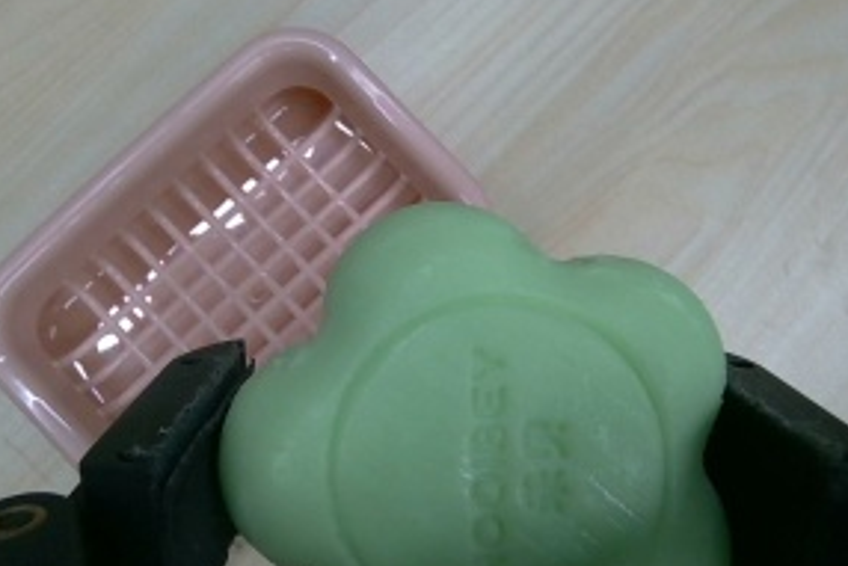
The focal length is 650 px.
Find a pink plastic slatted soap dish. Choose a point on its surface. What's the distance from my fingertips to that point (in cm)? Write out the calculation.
Where the fingertips would meet: pixel (455, 386), depth ~ 11.4 cm
Pink plastic slatted soap dish: pixel (179, 262), depth ~ 17.4 cm
Forward = object depth - fingertip depth = 17.4 - 11.4 = 6.0 cm
Right of the fingertips ~ -6.9 cm
Down from the fingertips ~ -3.0 cm
Straight-line distance = sqrt(forward**2 + right**2 + down**2) = sqrt(6.0**2 + (-6.9)**2 + (-3.0)**2) = 9.6 cm
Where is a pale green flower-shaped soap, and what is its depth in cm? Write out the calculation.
Position in the image: (464, 443)
Opposite edges: (223, 450), (701, 450)
Apparent size = 701 - 223 = 478 px
True size ~ 5.7 cm
Depth = focal length * true size / apparent size = 650 * 5.7 / 478 = 7.8 cm
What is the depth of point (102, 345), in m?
0.174
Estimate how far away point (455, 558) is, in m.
0.072
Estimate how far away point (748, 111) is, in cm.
20.0
